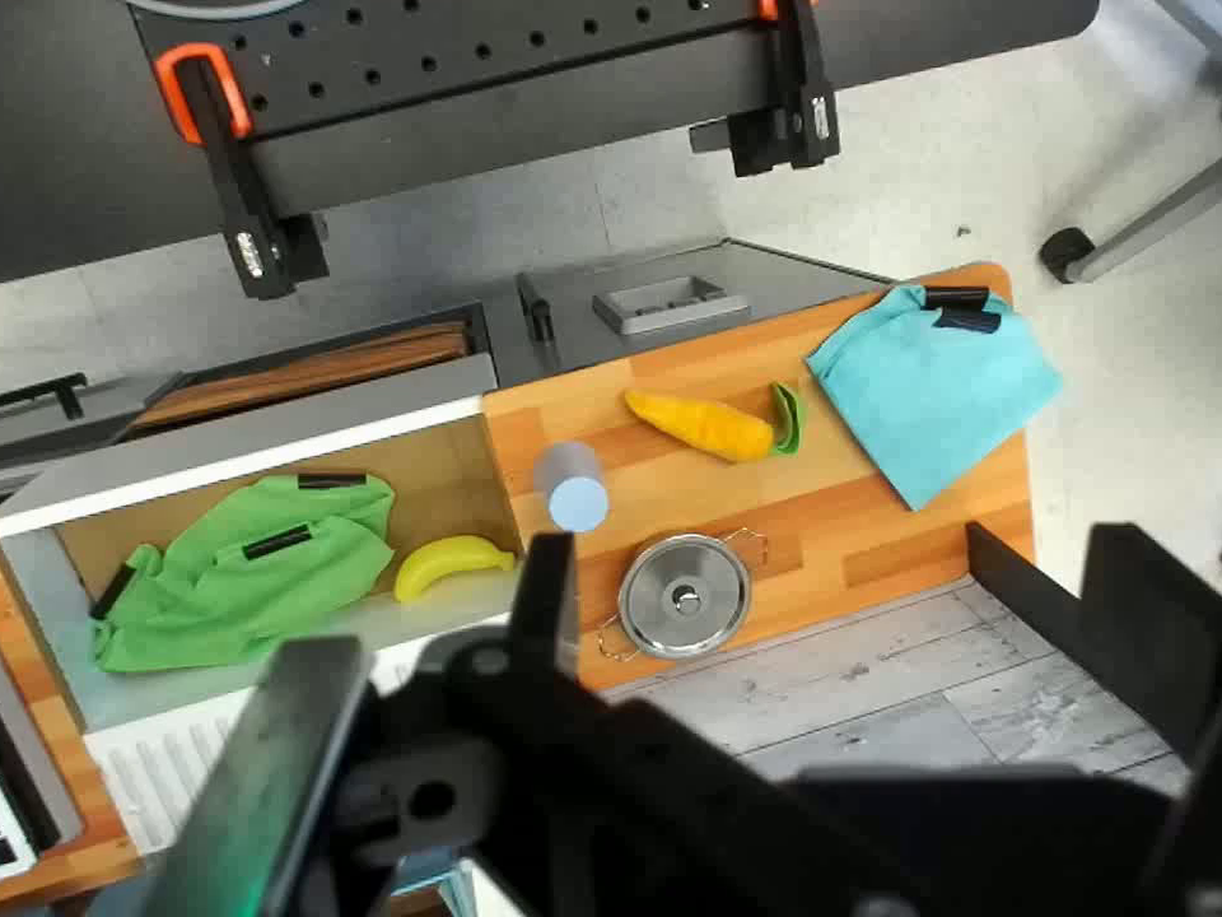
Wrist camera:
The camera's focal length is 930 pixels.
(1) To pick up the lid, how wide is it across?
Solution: 4 in
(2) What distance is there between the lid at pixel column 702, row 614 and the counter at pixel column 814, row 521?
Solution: 4 in
